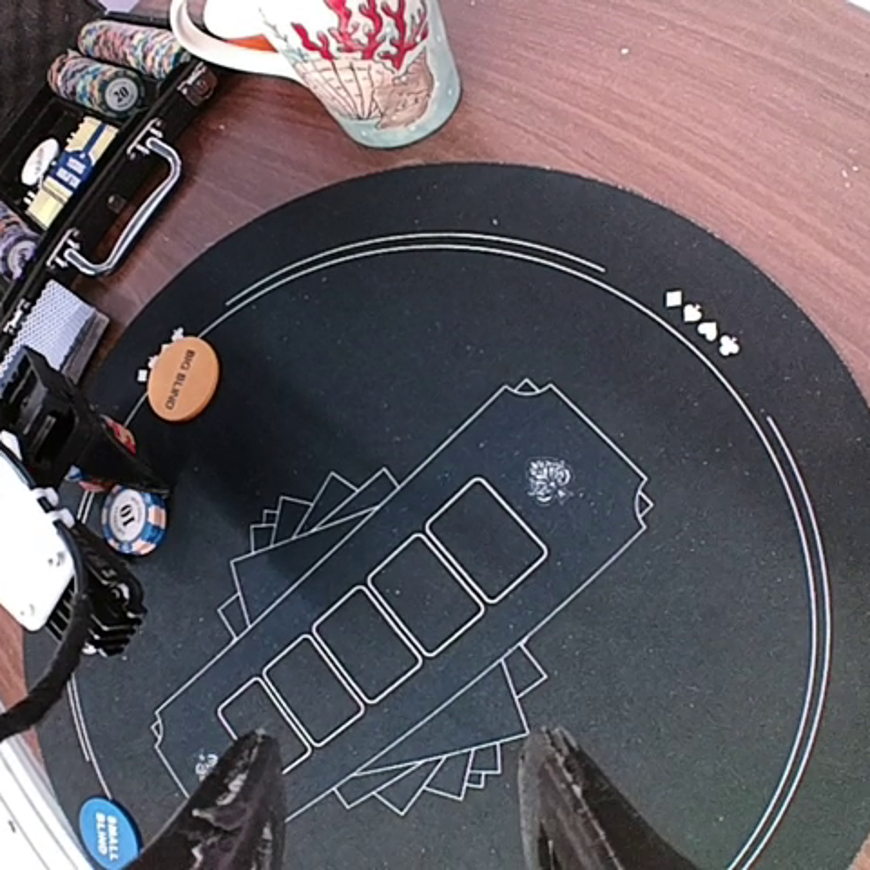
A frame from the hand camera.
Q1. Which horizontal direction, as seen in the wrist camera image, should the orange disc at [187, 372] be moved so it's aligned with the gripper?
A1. Right

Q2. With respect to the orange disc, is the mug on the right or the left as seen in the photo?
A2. Right

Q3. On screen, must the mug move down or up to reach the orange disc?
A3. Down

